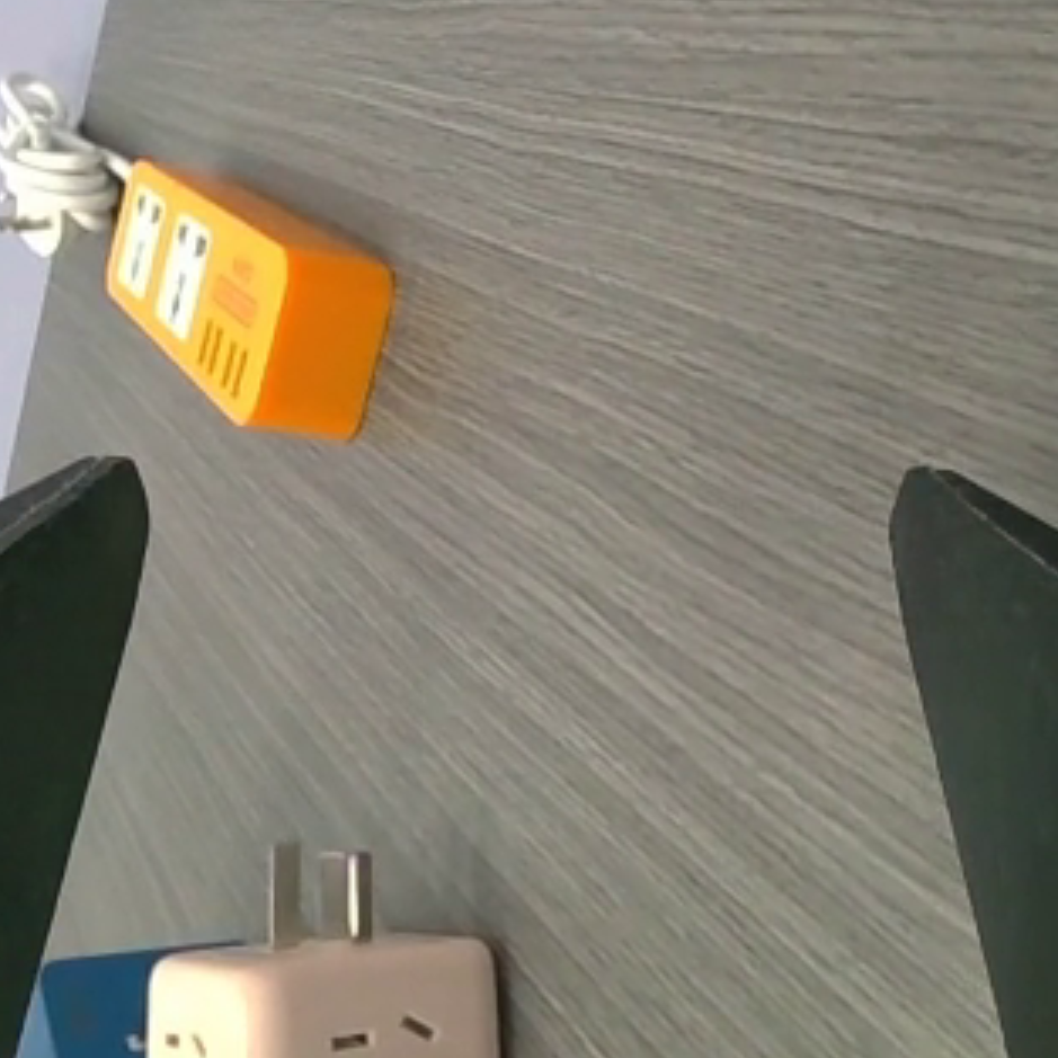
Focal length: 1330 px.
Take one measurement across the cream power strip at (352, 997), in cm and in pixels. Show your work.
Real size ≈ 7.0 cm
Endpoints: (150, 997), (495, 997)
Size in pixels = 495 - 150 = 345 px
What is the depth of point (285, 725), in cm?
36.6
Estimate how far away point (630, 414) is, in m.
0.257
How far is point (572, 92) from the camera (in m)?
0.291
